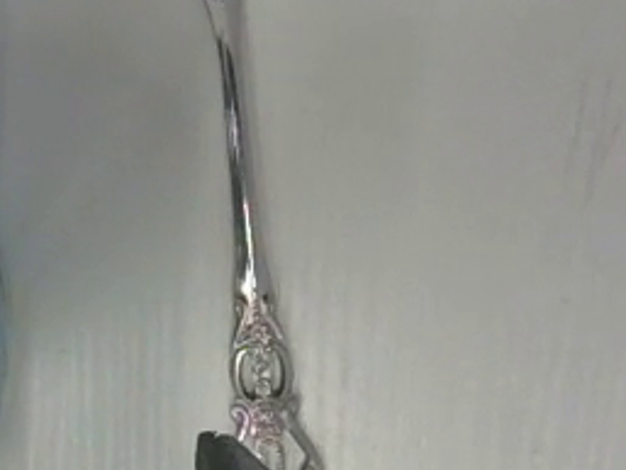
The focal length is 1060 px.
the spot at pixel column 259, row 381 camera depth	26.3 centimetres
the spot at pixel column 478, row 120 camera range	26.4 centimetres
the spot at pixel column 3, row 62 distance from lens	24.4 centimetres
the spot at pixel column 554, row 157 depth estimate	26.8 centimetres
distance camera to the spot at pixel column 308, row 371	26.5 centimetres
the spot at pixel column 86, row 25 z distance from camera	24.6 centimetres
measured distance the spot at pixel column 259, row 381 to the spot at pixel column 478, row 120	8.0 centimetres
